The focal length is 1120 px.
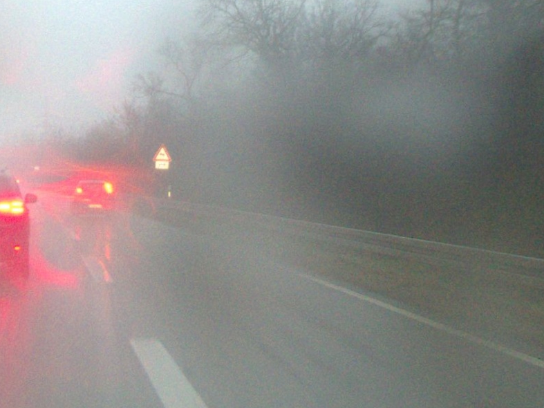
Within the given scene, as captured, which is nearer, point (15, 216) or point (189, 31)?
point (15, 216)

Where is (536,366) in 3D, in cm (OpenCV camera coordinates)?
(232, 136, 1030)

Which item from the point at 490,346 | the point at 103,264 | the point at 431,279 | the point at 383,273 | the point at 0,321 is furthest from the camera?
the point at 103,264

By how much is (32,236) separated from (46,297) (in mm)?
861

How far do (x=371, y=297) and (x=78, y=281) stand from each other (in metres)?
4.14

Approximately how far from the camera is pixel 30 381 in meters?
8.54

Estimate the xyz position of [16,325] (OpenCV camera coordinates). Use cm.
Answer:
(-359, 164, 1549)

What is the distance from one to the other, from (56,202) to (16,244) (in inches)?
31.6

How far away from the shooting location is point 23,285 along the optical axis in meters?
15.6

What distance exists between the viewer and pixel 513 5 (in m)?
26.6

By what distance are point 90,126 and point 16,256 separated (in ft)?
114

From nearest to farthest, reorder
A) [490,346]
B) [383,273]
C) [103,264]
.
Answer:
[490,346] < [383,273] < [103,264]

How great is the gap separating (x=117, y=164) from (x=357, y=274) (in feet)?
106

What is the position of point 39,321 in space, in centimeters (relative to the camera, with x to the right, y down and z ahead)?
(-328, 159, 1555)

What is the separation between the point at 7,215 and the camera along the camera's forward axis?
15518mm

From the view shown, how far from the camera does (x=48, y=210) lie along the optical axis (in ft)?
51.5

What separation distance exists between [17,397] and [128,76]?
43.3 meters

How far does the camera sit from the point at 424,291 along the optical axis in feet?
52.8

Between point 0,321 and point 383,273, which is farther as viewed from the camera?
point 383,273

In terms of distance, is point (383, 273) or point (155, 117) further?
point (155, 117)

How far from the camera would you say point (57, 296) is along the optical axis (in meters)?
15.6

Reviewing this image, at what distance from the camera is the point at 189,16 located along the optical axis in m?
49.8

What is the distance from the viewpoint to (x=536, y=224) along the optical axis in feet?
103
